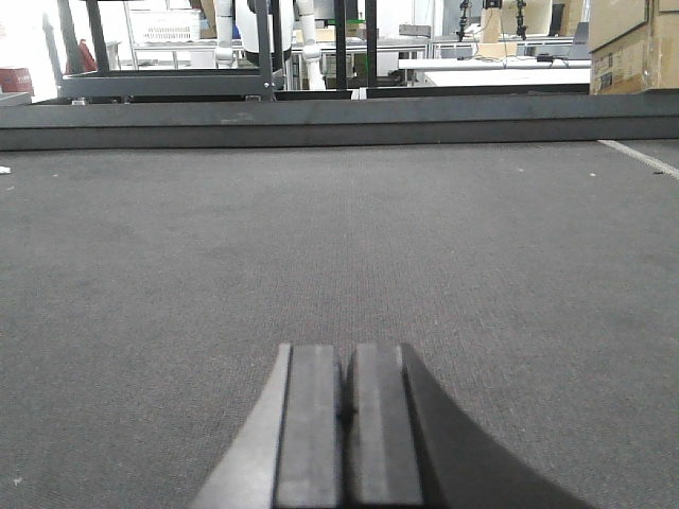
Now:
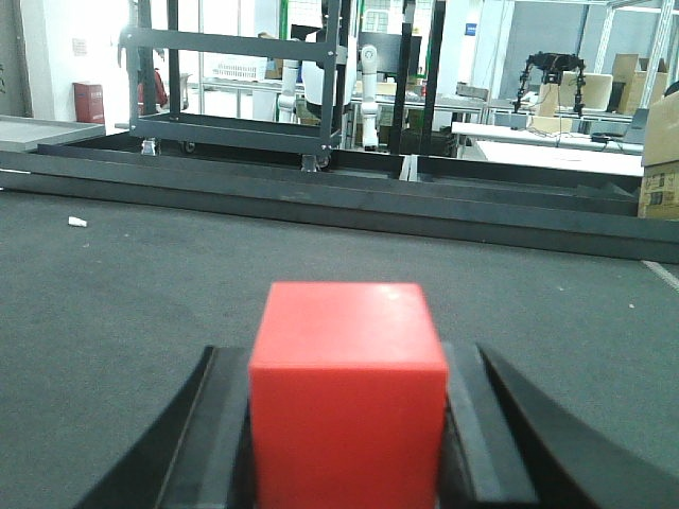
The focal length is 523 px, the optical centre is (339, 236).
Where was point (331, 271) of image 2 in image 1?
[283, 183]
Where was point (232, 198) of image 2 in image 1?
[170, 130]
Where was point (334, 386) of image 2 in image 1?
out of view
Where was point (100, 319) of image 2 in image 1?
[28, 246]
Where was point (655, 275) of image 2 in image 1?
[613, 149]
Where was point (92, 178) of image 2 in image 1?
[13, 127]
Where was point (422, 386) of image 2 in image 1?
moved
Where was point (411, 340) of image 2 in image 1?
moved
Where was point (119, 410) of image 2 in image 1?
[52, 319]
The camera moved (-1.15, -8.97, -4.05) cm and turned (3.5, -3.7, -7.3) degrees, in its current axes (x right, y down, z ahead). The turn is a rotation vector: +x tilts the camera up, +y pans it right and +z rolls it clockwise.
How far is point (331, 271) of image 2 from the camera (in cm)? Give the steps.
Match in image 1: (283, 183)
Lens distortion: small
Without the rotation = (283, 183) rotated by (-3.5, 3.7, 7.3) degrees = (322, 211)
Parallax in y = 211 - 271 = -60 px
Pixels from centre = 211 - 236 = -25 px
Depth = (focal length * move down - pixels from centre * move ahead) / parallax = (523 * (-8.97) - (-25) * (-4.05)) / (-60) = (-4691.31 - 101.25) / (-60) = -4792.56 / (-60) = 79.9 cm
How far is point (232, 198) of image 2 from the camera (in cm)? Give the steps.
Match in image 1: (170, 130)
Lens distortion: small
Without the rotation = (170, 130) rotated by (-3.5, 3.7, 7.3) degrees = (220, 147)
Parallax in y = 147 - 198 = -51 px
Pixels from centre = 147 - 236 = -89 px
Depth = (focal length * move down - pixels from centre * move ahead) / parallax = (523 * (-8.97) - (-89) * (-4.05)) / (-51) = (-4691.31 - 360.45) / (-51) = -5051.76 / (-51) = 99.1 cm
